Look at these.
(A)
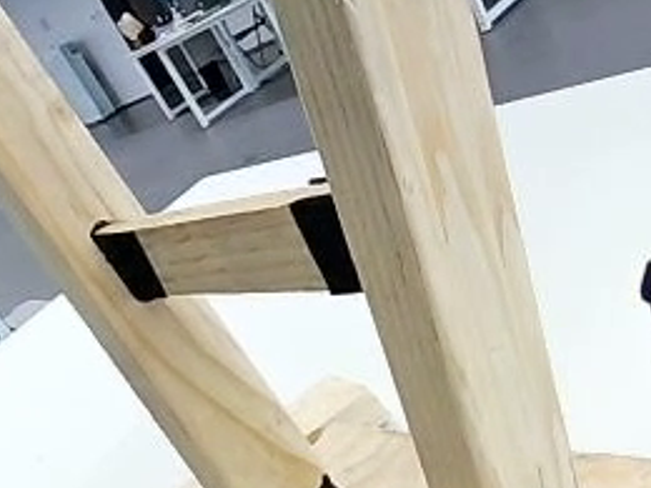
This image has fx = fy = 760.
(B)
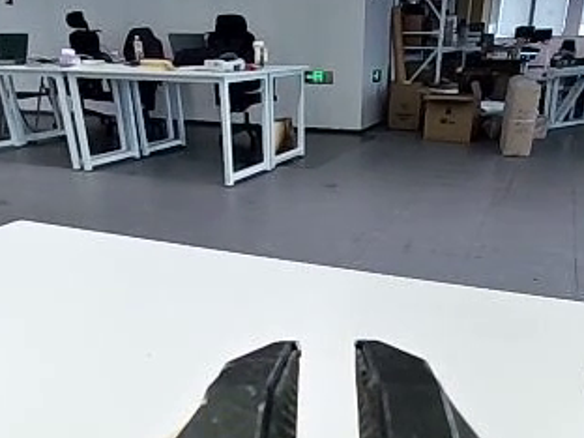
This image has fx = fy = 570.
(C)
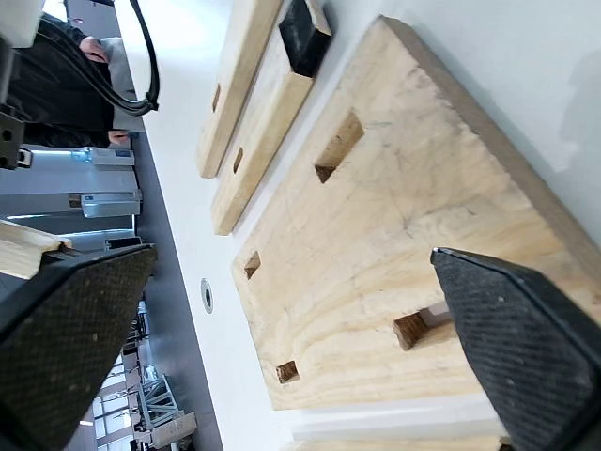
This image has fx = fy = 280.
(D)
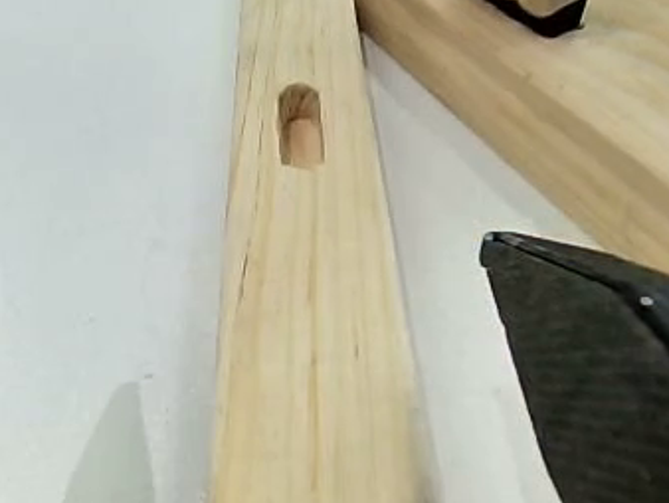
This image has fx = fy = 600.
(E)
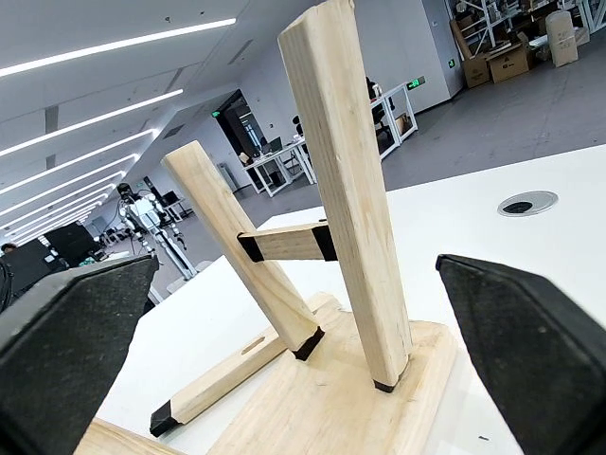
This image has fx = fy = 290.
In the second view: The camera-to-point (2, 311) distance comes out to 19.5 inches.
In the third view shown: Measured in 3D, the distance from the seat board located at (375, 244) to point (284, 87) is 4.6 inches.
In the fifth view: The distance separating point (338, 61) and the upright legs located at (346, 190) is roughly 2.2 inches.
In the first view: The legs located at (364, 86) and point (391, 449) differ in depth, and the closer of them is the legs located at (364, 86).
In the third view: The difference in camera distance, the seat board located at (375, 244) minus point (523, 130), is 1.2 inches.
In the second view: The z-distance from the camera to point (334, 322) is 17.9 inches.
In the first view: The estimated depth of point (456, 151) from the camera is 5.8 inches.
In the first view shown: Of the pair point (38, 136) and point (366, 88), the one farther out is point (38, 136).
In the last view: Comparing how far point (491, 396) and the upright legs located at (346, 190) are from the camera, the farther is the upright legs located at (346, 190).
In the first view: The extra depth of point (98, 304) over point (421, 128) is 4.0 inches.
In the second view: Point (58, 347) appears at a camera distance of 17.1 inches.
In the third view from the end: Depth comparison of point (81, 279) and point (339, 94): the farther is point (339, 94).
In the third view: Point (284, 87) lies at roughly 7.0 inches from the camera.
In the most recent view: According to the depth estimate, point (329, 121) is 5.1 inches from the camera.
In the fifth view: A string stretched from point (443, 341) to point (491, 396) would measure 6.6 inches.
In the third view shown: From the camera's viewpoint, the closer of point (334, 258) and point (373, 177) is point (373, 177).
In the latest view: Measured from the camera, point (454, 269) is 3.2 inches away.
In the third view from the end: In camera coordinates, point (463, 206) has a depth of 4.0 inches.
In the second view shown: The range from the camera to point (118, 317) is 18.8 inches.
